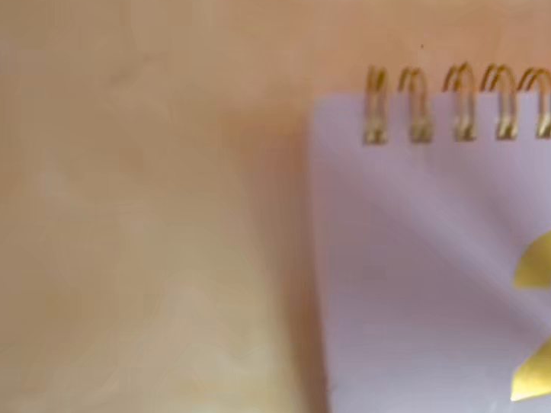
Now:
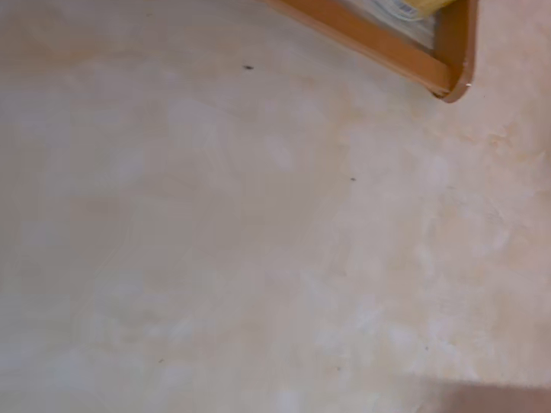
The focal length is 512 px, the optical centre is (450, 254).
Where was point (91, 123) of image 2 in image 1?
out of view
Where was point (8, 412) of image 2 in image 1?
out of view
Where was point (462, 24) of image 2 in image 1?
out of view
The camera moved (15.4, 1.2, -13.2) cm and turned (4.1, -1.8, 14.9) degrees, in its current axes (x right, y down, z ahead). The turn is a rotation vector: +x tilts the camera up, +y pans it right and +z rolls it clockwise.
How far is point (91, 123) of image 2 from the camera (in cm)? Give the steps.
In image 1: out of view, so can't triangulate
Depth by eye ≈ 24.9 cm
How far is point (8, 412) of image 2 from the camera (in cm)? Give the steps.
In image 1: out of view, so can't triangulate
Depth by eye ≈ 21.9 cm
